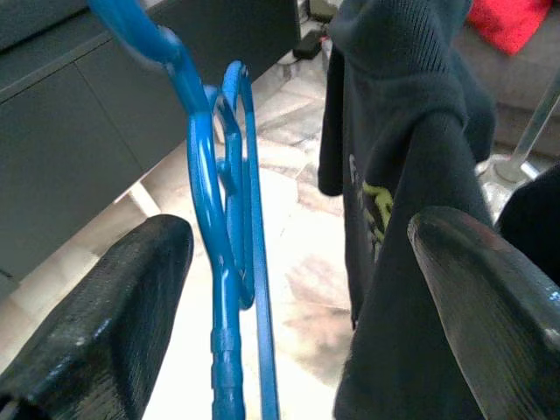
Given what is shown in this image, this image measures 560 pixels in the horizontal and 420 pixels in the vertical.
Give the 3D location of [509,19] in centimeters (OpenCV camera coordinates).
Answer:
(45.8, -38.3, 72.1)

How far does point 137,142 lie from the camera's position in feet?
2.767

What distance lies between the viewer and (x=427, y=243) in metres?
0.091

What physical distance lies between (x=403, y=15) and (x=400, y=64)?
0.017m

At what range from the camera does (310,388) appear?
0.723 m

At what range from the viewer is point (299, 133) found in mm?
1214

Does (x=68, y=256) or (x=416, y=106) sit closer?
(x=416, y=106)

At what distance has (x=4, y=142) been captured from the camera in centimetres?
62.4

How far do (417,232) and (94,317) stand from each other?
7.9 cm

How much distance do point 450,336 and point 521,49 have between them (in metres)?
0.901

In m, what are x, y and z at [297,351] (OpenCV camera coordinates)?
(0.028, 0.312, 0.771)

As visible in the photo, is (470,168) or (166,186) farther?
(166,186)

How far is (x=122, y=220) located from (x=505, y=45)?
1093 millimetres

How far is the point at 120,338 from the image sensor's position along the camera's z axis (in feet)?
0.197

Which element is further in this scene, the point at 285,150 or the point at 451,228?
the point at 285,150

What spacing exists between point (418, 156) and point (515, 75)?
86.3 cm

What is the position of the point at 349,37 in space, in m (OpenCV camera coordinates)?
(0.029, -0.077, 0.159)

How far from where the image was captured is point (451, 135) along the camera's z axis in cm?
12.8

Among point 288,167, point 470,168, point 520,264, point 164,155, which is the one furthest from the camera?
point 288,167

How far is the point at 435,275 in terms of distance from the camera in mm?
89

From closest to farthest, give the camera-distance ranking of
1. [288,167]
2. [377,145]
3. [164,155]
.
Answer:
[377,145]
[164,155]
[288,167]

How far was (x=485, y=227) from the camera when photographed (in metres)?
0.084

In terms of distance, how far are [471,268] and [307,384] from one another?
74.2 centimetres
